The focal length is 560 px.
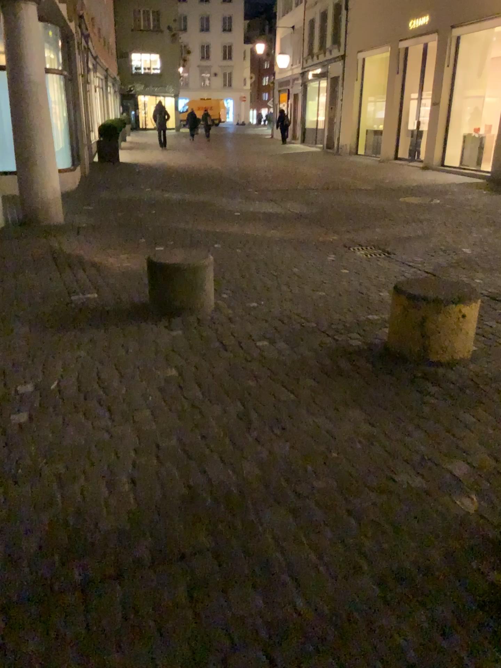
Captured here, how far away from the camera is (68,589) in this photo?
5.38ft

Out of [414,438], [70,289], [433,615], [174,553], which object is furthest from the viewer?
[70,289]

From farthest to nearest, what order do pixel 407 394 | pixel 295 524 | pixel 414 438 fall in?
pixel 407 394
pixel 414 438
pixel 295 524

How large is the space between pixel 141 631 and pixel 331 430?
1261 mm

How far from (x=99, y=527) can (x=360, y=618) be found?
2.97 feet

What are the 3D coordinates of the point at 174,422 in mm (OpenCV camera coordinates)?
(-346, 445, 2572)

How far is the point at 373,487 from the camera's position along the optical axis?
2105 millimetres

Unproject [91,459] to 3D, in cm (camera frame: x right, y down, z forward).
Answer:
(-65, 55, 229)

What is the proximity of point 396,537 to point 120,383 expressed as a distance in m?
1.67

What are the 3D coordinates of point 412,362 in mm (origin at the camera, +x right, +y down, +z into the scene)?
(960, 213, 3275)

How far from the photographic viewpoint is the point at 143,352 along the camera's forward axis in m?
3.36

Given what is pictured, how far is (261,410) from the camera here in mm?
2695

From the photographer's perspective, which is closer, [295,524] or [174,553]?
[174,553]

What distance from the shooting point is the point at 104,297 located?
4410 mm

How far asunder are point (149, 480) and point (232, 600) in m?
0.68

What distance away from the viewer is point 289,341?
3.56 meters

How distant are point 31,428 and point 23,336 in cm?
128

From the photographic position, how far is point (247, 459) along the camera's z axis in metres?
2.28

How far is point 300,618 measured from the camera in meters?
1.53

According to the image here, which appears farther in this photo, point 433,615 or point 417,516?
point 417,516

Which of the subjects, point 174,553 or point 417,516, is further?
point 417,516

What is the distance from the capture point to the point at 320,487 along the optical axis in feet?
6.86

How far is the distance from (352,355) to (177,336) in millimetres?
1121
